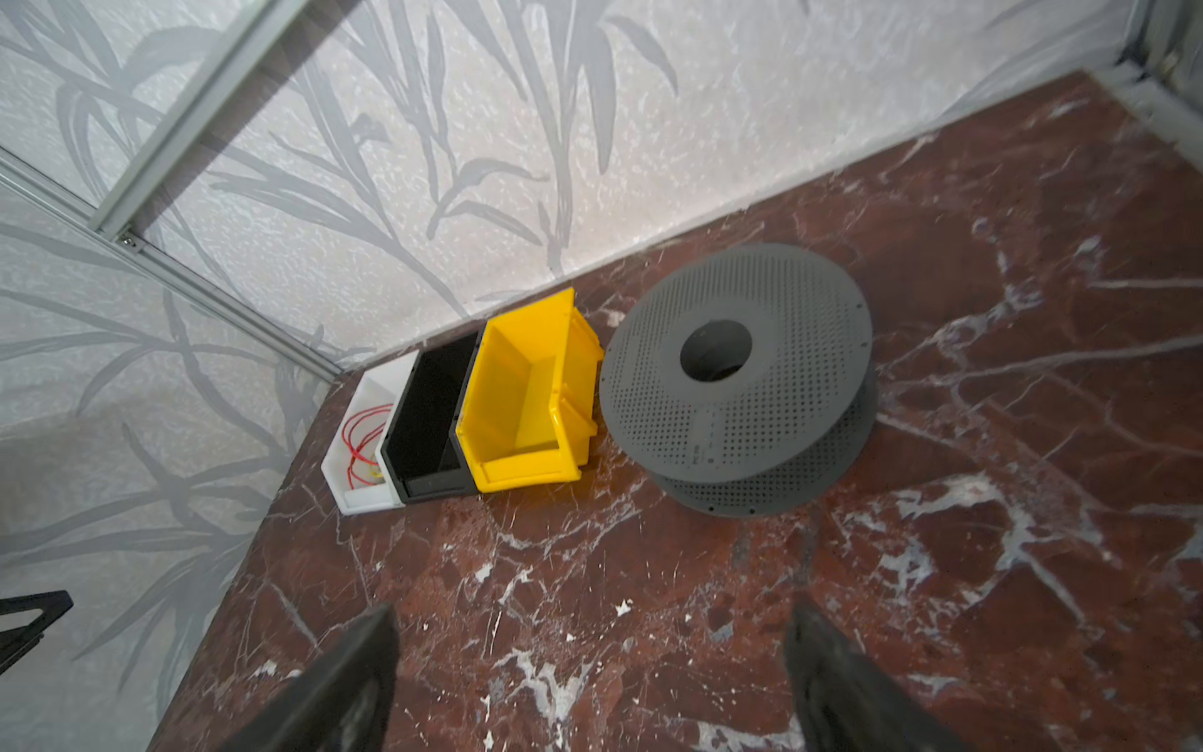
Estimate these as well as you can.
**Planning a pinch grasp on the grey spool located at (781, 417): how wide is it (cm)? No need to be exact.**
19 cm.

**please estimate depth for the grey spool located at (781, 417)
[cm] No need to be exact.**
27 cm.

